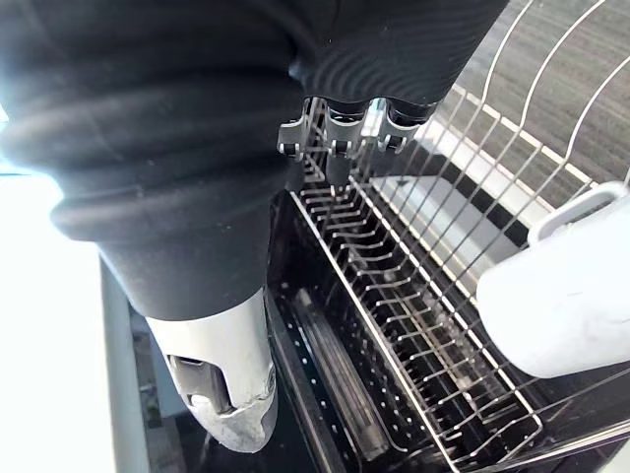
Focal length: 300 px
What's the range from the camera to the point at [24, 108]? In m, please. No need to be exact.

Looks like 0.04m.

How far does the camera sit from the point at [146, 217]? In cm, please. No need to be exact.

Looks like 5cm.

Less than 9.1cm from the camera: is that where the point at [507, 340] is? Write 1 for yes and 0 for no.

0

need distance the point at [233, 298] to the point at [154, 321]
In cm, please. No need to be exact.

It's about 2cm.

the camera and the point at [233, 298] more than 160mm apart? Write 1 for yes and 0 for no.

0

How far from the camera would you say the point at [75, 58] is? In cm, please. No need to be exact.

Somewhere near 4cm.

